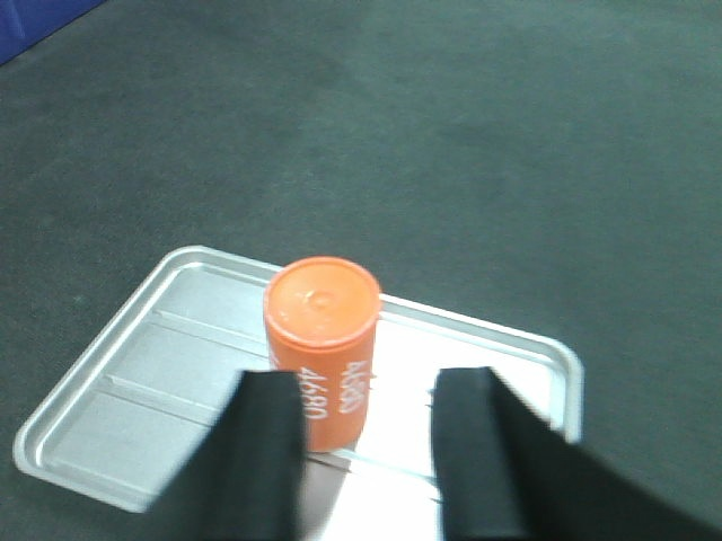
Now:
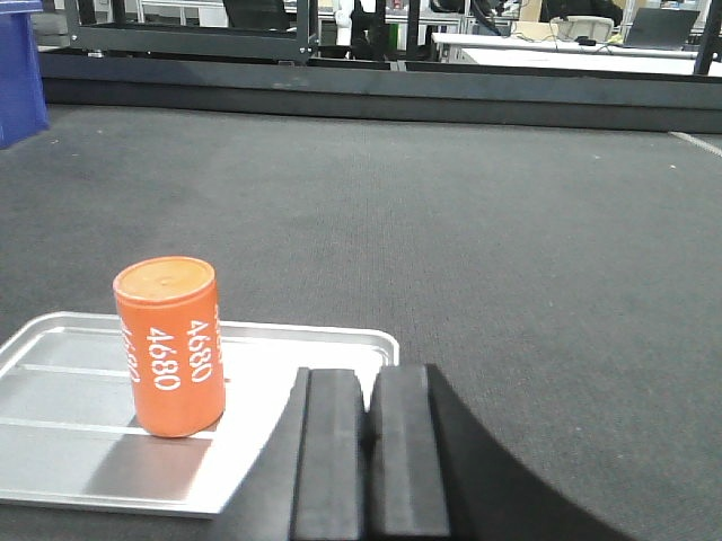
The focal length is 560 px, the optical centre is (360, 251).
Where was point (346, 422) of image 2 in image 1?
moved
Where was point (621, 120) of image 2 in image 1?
out of view
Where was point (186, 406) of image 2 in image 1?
[329, 431]
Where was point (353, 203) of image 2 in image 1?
[532, 109]
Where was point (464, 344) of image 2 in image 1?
[661, 372]
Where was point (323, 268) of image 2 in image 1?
[488, 215]
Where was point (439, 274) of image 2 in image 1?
[636, 247]
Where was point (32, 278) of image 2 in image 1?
[170, 183]
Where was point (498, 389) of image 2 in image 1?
[701, 456]
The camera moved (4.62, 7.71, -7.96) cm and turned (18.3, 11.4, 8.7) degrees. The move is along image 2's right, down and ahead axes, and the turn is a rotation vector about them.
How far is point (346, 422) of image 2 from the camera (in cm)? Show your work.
Match in image 1: it moved, so can't triangulate
Depth ~ 9.2 cm
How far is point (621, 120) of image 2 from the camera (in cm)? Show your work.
Match in image 1: out of view, so can't triangulate
Depth ~ 92.0 cm
